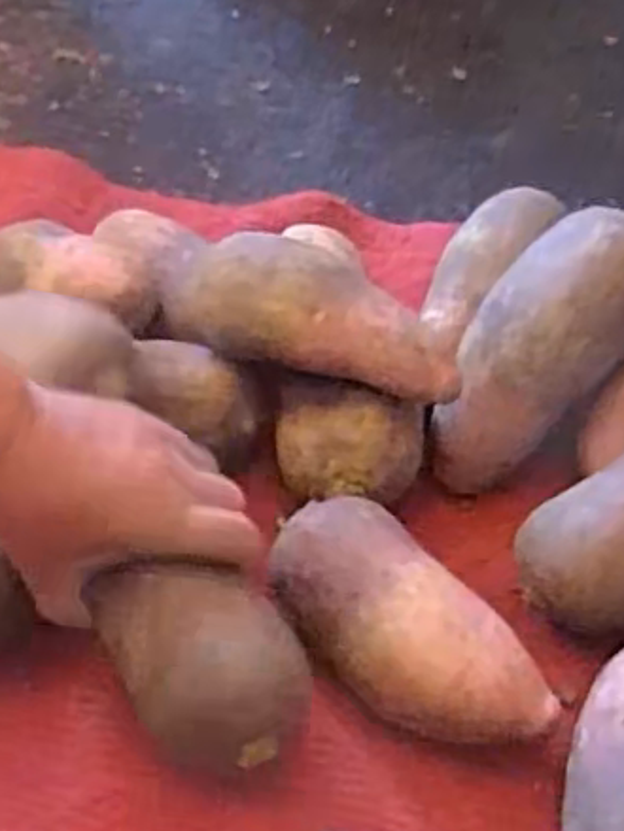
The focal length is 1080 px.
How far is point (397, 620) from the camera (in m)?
0.472
